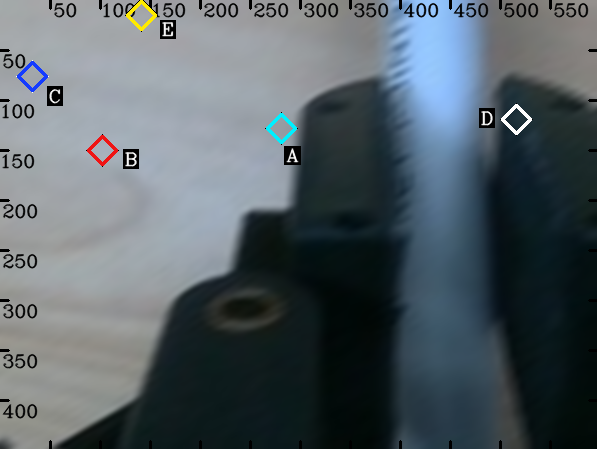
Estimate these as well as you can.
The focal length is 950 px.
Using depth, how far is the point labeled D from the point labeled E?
7.8 centimetres.
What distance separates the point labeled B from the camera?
14.2 centimetres.
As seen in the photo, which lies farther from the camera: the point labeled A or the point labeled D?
The point labeled A.
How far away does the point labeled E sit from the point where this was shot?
15.0 centimetres.
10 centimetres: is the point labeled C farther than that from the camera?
Yep.
